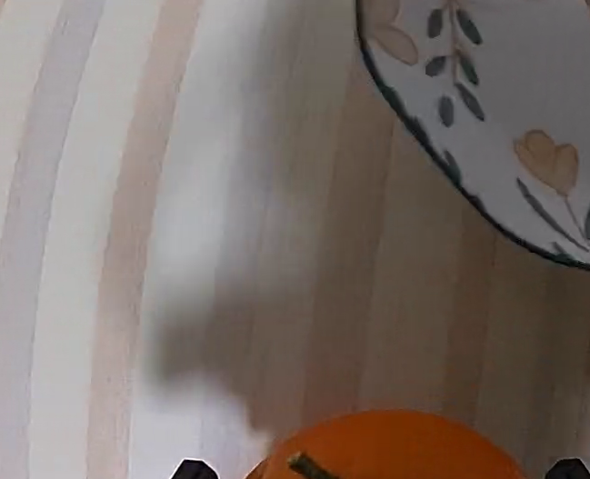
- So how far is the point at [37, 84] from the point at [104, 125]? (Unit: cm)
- 3.7 centimetres.
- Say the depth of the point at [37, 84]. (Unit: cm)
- 19.2 centimetres.
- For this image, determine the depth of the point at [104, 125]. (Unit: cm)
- 18.7 centimetres.
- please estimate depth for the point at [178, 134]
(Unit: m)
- 0.184 metres.
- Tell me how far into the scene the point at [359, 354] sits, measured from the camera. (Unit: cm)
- 17.0 centimetres.
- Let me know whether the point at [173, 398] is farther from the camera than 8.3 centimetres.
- Yes.
